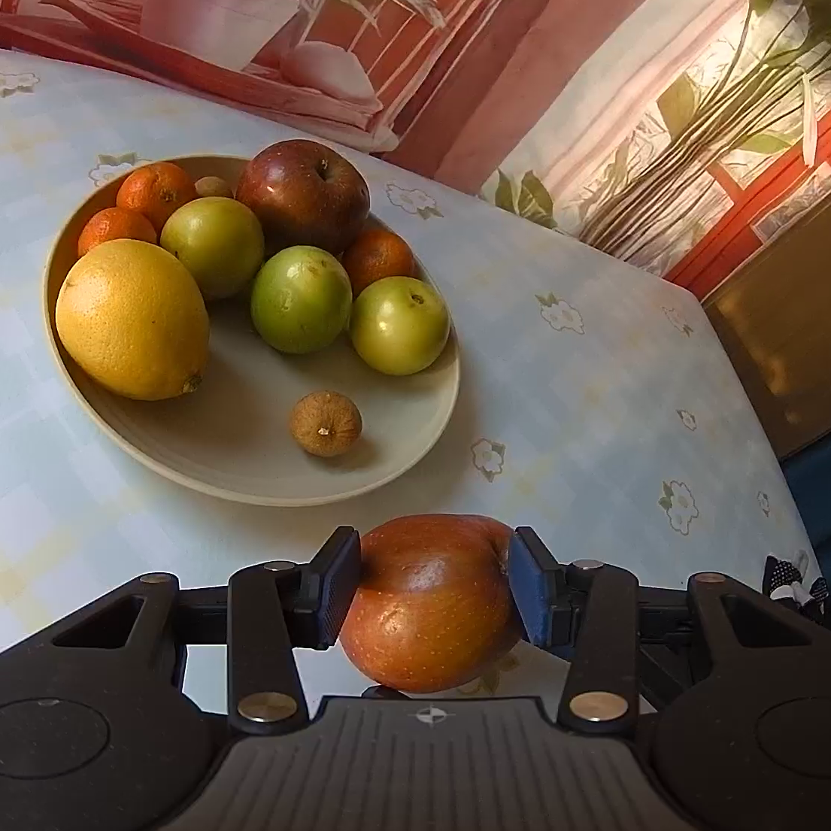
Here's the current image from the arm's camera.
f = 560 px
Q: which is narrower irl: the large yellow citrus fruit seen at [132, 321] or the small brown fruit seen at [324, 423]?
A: The small brown fruit.
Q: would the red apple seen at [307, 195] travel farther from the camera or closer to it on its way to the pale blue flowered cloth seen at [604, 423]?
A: Farther.
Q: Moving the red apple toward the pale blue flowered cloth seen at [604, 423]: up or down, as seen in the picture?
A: Down.
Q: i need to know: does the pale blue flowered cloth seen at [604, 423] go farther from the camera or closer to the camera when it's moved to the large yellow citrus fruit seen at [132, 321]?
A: Closer.
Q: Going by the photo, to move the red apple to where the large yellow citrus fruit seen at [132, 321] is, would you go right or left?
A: Left.
